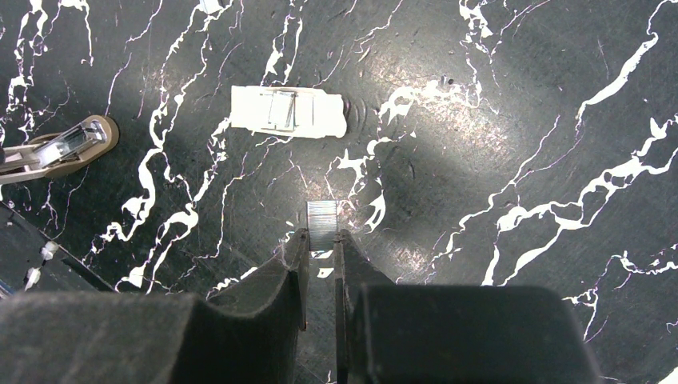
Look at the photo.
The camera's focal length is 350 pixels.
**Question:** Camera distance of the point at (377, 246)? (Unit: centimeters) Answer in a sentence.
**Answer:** It's about 24.9cm away.

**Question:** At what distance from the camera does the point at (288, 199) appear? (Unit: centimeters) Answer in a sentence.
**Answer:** Its depth is about 25.6cm.

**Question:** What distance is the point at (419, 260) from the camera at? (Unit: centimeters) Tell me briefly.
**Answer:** Estimated at 24.4cm.

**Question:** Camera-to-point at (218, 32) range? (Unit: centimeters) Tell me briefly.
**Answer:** About 24.4cm from the camera.

